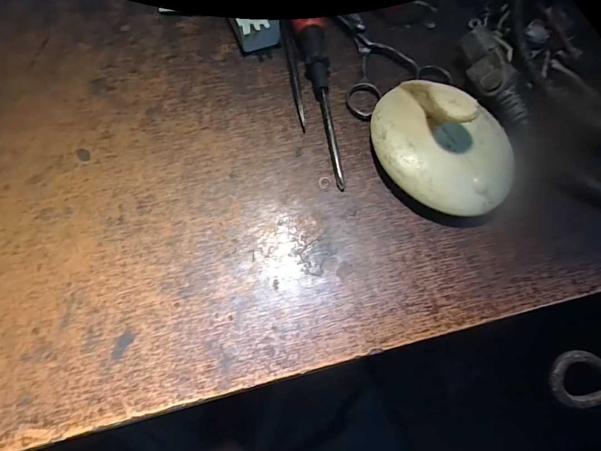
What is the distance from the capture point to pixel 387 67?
0.867 ft

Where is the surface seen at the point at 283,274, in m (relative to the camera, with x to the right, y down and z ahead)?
(-0.009, 0.026, 0.204)

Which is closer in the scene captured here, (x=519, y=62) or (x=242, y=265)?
(x=242, y=265)

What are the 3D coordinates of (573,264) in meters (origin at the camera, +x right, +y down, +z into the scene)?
(0.148, 0.021, 0.205)

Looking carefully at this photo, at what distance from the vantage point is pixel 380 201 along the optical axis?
8.72 inches

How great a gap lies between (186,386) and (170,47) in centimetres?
22.3

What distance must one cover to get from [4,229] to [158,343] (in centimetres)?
11.3

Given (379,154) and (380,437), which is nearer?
(379,154)

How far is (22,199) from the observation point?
218mm

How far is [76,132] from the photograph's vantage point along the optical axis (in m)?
0.237

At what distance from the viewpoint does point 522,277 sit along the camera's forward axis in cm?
20.2

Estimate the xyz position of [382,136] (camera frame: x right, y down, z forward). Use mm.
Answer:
(48, -52, 221)

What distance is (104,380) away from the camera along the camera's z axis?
0.182 metres

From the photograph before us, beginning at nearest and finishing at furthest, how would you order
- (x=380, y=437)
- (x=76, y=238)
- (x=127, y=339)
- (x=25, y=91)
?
(x=127, y=339) < (x=76, y=238) < (x=25, y=91) < (x=380, y=437)

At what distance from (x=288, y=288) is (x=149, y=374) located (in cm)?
7.9

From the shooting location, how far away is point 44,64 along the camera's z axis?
0.847ft

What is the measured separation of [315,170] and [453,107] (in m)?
0.083

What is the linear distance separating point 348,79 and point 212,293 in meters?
0.167

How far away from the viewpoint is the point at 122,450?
1.433 ft

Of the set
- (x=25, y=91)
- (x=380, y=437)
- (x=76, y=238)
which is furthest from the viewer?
(x=380, y=437)

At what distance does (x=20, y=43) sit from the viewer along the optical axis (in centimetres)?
26.5

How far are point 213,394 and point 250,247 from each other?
76 mm

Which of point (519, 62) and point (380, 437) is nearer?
point (519, 62)
